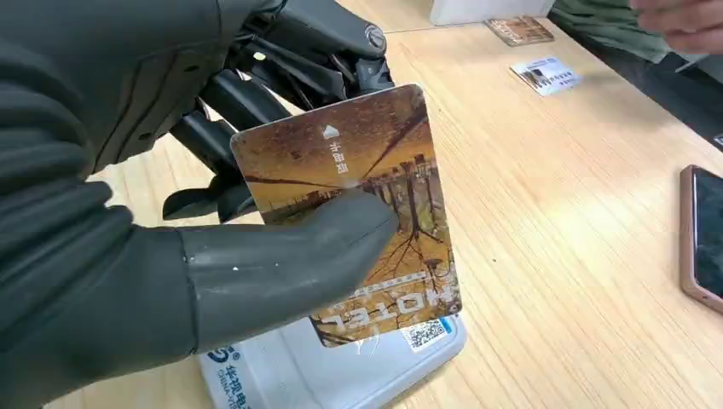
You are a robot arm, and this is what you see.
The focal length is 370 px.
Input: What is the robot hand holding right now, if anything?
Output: A hotel key card
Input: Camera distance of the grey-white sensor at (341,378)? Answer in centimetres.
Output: 16.6 cm
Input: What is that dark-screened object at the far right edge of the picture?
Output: A smartphone
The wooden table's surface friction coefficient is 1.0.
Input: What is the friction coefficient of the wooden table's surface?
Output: 1.0
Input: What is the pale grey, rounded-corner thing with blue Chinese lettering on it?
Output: It looks like a flat electronic card reader.
